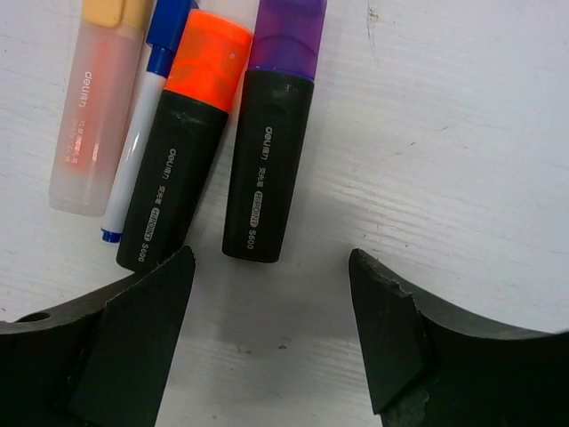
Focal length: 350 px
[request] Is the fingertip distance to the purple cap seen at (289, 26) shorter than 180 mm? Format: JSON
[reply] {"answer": true}
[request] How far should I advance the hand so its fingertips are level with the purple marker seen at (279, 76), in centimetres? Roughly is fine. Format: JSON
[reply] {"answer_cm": 4}
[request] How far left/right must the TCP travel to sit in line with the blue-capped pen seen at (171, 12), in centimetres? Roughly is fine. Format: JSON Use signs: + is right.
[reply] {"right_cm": -4}
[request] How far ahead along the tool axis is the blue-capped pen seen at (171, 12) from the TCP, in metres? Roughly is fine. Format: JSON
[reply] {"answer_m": 0.06}
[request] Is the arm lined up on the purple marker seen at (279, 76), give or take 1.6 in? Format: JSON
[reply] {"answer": false}
